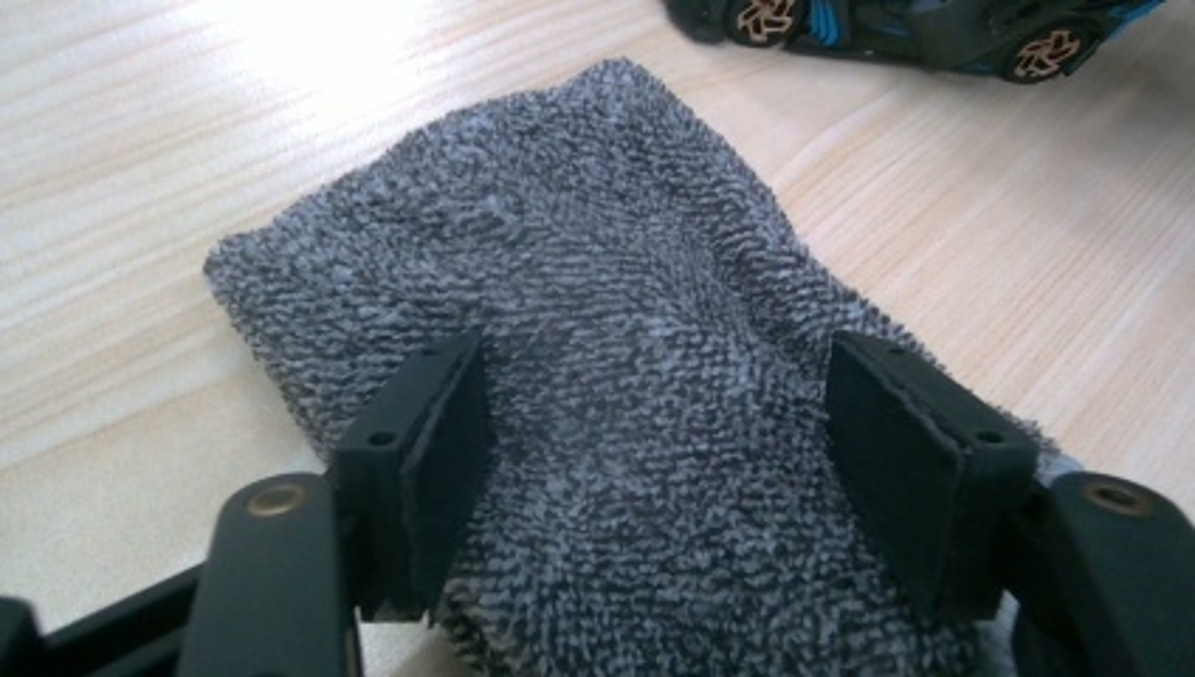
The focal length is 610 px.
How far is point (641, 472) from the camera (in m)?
0.10
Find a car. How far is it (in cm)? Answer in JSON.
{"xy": [906, 32], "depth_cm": 18.4}
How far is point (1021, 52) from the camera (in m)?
0.18
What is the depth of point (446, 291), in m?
0.11
